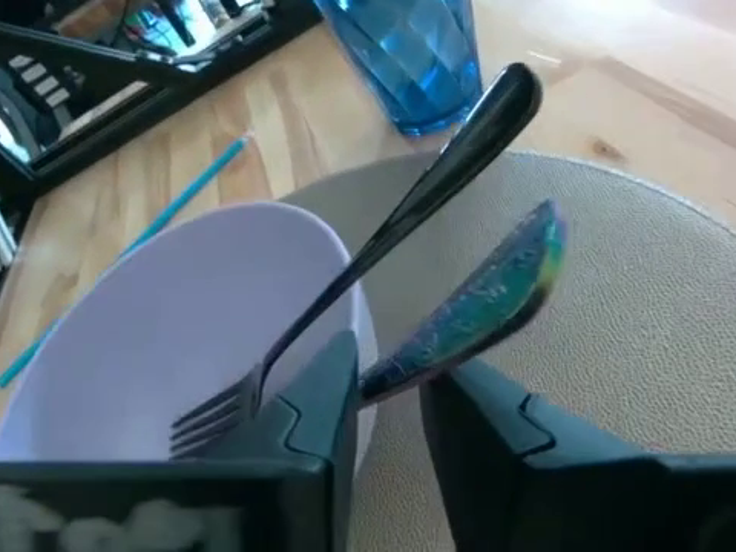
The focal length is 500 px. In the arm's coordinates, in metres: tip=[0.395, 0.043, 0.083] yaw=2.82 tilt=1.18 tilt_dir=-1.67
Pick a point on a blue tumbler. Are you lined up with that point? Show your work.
Blue tumbler: at (416, 55)
Spot straight below the gripper: (512, 498)
Gap right in the picture: about 0.012 m (measured in the arm's xy plane; from this camera angle, the point appears left of the landing spot)
Gap up in the picture: about 0.213 m
Picture right, in the arm's axes = (cos(yaw), sin(yaw)) = (cos(2.82), sin(2.82)) = (-0.949, 0.316)
Picture up, in the arm's axes = (-sin(yaw), cos(yaw)) = (-0.316, -0.949)
Move = gap right * picture right + gap up * picture up = 0.012 * (-0.949, 0.316) + 0.213 * (-0.316, -0.949) = (-0.079, -0.198) m
New position = tip + move = (0.395, 0.043) + (-0.079, -0.198) = (0.316, -0.155) m
Length of the move = sqrt((-0.079)^2 + (-0.198)^2) = 0.213 m
Lined up (within 0.02 m)? 0.213 >= 0.02, so no
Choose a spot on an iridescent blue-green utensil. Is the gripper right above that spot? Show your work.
Iridescent blue-green utensil: at (485, 307)
Spot straight below the gripper: (512, 498)
Gap right in the picture: about 0.026 m (measured in the arm's xy plane; from this camera angle, the point appears left of the landing spot)
Gap up in the picture: about -0.018 m (measured in the arm's xy plane; from this camera angle, the point appears above the landing spot)
Picture right, in the arm's axes = (cos(yaw), sin(yaw)) = (cos(2.82), sin(2.82)) = (-0.949, 0.316)
Picture up, in the arm's axes = (-sin(yaw), cos(yaw)) = (-0.316, -0.949)
Move = gap right * picture right + gap up * picture up = 0.026 * (-0.949, 0.316) + (-0.018) * (-0.316, -0.949) = (-0.019, 0.025) m
New position = tip + move = (0.395, 0.043) + (-0.019, 0.025) = (0.376, 0.068) m
Length of the move = sqrt((-0.019)^2 + 0.025^2) = 0.031 m
Lined up (within 0.02 m)? 0.031 >= 0.02, so no
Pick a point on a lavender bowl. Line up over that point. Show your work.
Lavender bowl: at (154, 338)
Spot straight below the gripper: (512, 498)
Gap right in the picture: about -0.134 m
Gap up in the picture: about 0.076 m
Picture right, in the arm's axes = (cos(yaw), sin(yaw)) = (cos(2.82), sin(2.82)) = (-0.949, 0.316)
Picture up, in the arm's axes = (-sin(yaw), cos(yaw)) = (-0.316, -0.949)
Move = gap right * picture right + gap up * picture up = -0.134 * (-0.949, 0.316) + 0.076 * (-0.316, -0.949) = (0.103, -0.114) m
New position = tip + move = (0.395, 0.043) + (0.103, -0.114) = (0.498, -0.071) m
Length of the move = sqrt(0.103^2 + (-0.114)^2) = 0.154 m
Lined up to begin with (within 0.02 m)? 0.154 >= 0.02, so no
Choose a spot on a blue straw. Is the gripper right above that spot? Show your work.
Blue straw: at (187, 195)
Spot straight below the gripper: (512, 498)
Gap right in the picture: about -0.196 m
Gap up in the picture: about 0.260 m
Picture right, in the arm's axes = (cos(yaw), sin(yaw)) = (cos(2.82), sin(2.82)) = (-0.949, 0.316)
Picture up, in the arm's axes = (-sin(yaw), cos(yaw)) = (-0.316, -0.949)
Move = gap right * picture right + gap up * picture up = -0.196 * (-0.949, 0.316) + 0.260 * (-0.316, -0.949) = (0.104, -0.309) m
New position = tip + move = (0.395, 0.043) + (0.104, -0.309) = (0.499, -0.266) m
Length of the move = sqrt(0.104^2 + (-0.309)^2) = 0.326 m
Lined up (within 0.02 m)? 0.326 >= 0.02, so no
